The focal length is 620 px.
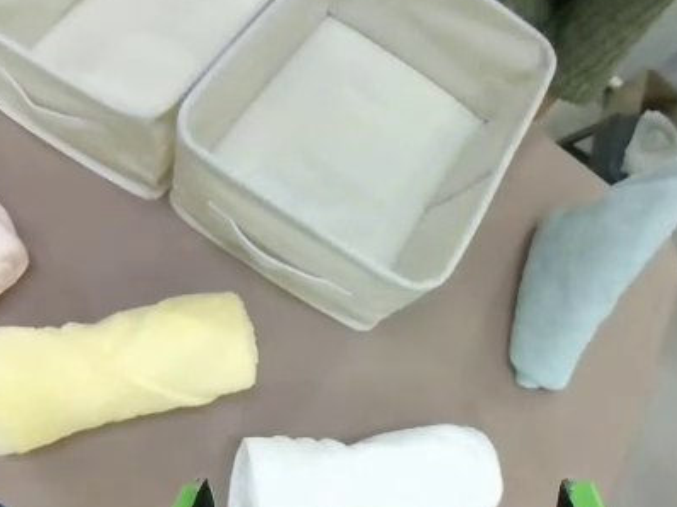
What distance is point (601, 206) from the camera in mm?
522

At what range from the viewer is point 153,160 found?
46.7 cm

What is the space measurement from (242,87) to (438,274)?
0.235 m

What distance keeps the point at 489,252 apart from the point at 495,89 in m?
0.164

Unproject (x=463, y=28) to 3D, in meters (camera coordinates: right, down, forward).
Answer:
(0.114, -0.215, 0.550)

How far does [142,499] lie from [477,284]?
36.6cm

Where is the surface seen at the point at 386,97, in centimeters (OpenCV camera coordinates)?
(4.8, -15.9, 61.7)

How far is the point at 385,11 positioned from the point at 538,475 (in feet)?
1.579

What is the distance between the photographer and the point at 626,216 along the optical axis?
0.493 m

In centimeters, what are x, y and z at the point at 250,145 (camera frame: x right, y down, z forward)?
(-8.1, -10.0, 56.3)

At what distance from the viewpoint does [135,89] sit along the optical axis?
21.69 inches

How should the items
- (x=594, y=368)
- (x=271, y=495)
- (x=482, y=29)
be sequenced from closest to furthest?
(x=271, y=495) < (x=482, y=29) < (x=594, y=368)

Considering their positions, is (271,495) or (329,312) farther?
(329,312)

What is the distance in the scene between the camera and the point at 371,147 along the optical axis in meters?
0.597

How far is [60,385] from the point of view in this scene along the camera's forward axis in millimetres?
401

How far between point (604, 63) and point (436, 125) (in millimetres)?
197

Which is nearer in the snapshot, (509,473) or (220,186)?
(220,186)

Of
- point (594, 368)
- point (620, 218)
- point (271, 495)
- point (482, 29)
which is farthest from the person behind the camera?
point (594, 368)

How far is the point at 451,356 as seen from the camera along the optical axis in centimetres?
56.3

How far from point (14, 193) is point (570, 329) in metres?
0.516

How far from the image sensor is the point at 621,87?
6.330ft

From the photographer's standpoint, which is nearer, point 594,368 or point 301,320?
point 301,320

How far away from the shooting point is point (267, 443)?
436 mm
